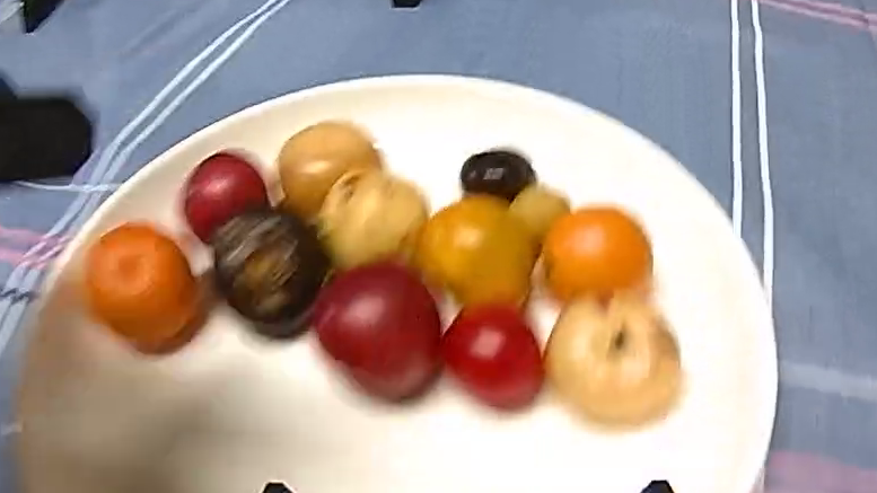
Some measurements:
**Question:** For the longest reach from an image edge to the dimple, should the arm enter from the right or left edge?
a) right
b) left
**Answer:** b) left

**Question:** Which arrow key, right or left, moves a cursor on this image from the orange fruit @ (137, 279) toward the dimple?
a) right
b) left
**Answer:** a) right

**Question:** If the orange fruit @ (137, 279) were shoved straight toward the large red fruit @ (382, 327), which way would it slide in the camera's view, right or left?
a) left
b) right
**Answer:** b) right

